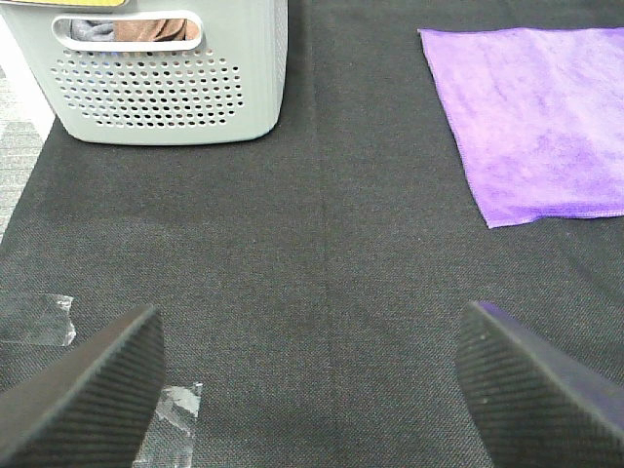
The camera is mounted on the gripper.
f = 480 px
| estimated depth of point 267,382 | 30.7 cm |
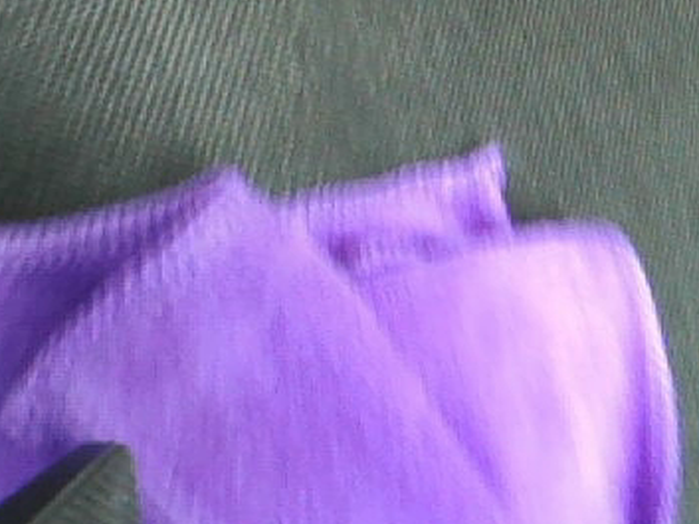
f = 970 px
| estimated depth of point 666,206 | 21.5 cm |
